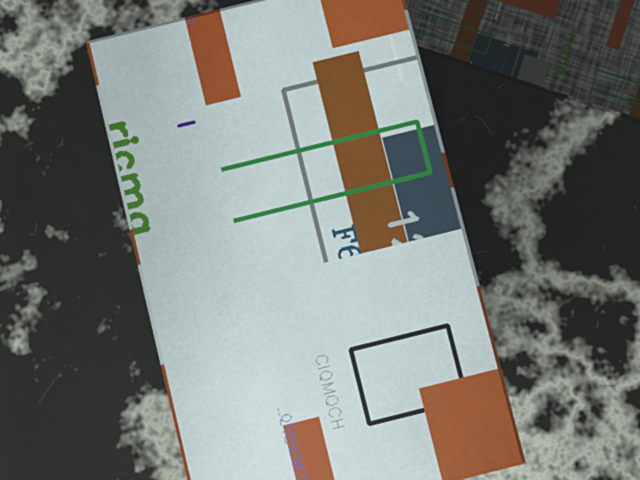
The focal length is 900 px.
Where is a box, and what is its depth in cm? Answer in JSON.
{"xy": [303, 246], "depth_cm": 17.1}
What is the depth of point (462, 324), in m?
0.170
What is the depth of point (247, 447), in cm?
16.9
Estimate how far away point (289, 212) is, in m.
0.172
